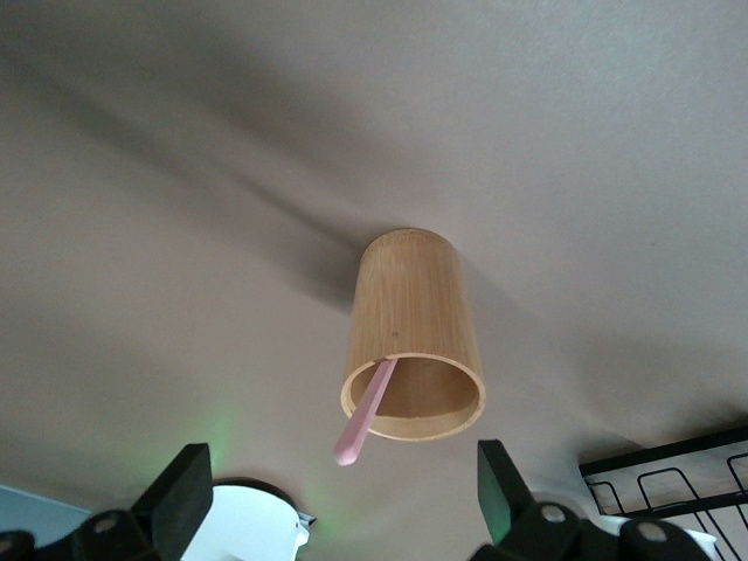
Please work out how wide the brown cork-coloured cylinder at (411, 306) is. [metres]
0.074 metres
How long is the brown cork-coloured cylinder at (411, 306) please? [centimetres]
14.3 centimetres
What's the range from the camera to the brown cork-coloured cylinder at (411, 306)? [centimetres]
26.4 centimetres
